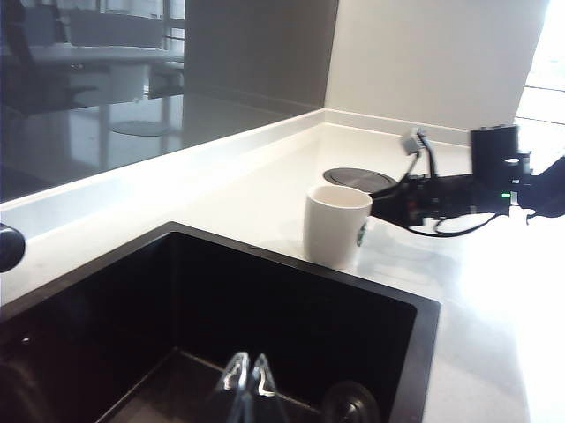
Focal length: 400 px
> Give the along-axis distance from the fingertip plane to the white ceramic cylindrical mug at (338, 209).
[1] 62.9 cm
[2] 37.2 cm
2
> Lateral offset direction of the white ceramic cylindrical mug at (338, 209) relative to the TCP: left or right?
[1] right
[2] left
1
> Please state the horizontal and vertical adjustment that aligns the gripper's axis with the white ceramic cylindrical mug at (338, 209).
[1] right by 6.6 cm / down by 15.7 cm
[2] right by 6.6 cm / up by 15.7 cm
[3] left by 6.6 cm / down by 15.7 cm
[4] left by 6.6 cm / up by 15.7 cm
1
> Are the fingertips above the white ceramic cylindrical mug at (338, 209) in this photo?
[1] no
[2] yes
1
